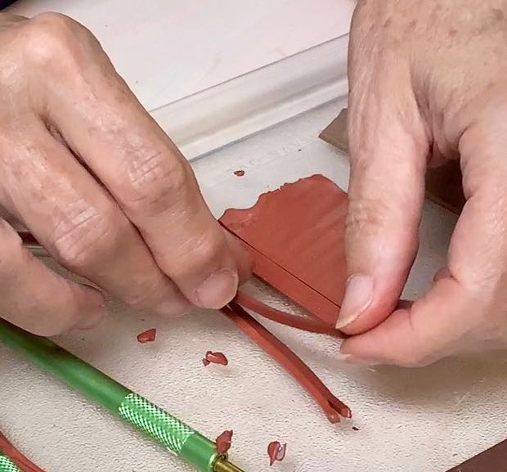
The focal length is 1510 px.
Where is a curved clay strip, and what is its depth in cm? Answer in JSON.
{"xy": [288, 362], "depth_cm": 43.3}
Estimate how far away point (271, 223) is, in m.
0.470
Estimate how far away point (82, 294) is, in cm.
42.4
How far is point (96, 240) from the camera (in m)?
0.406
